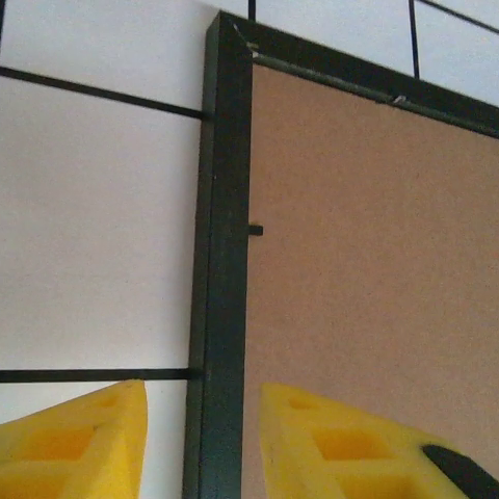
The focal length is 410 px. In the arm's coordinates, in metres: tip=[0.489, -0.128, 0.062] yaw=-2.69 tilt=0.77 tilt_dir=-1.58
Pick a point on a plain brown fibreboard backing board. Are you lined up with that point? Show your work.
Plain brown fibreboard backing board: pixel (389, 274)
Going straight down, the gripper lands at: (142, 380)
Error right in the image: about 0.114 m
Error up in the image: about 0.043 m
Image right, in the arm's axes = (cos(yaw), sin(yaw)) = (cos(-2.69), sin(-2.69)) = (-0.900, -0.436)
Image up, in the arm's axes = (-sin(yaw), cos(yaw)) = (0.436, -0.900)
Move = error right * image right + error up * image up = 0.114 * (-0.900, -0.436) + 0.043 * (0.436, -0.900) = (-0.084, -0.088) m
New position = tip + move = (0.489, -0.128) + (-0.084, -0.088) = (0.405, -0.216) m
Distance to move = sqrt((-0.084)^2 + (-0.088)^2) = 0.122 m
Lined up (within 0.02 m)? 0.122 >= 0.02, so no
